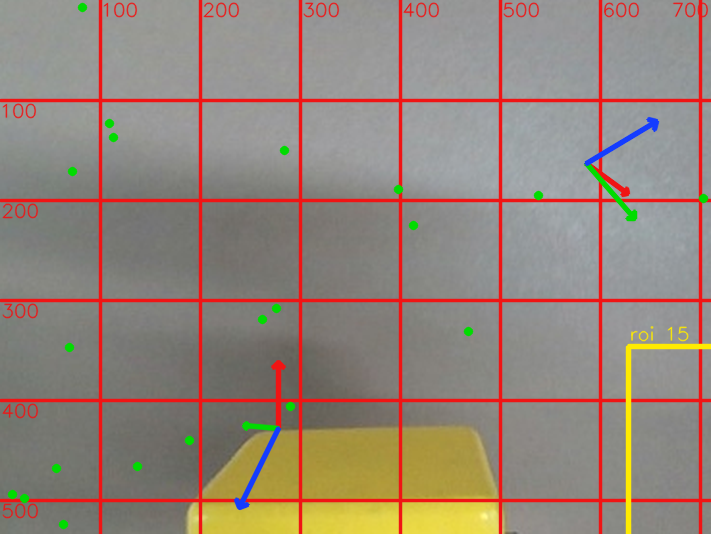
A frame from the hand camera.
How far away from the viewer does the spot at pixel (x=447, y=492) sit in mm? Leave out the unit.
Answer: 119
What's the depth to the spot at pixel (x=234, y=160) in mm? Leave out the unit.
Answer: 257
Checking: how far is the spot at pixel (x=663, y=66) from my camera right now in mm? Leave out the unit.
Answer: 244
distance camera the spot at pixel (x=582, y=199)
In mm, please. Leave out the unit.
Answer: 249
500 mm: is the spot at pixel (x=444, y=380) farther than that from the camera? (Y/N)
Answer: N
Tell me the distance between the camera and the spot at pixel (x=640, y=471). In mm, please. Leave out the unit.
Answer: 253
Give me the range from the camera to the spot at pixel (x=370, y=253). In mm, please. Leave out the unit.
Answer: 256
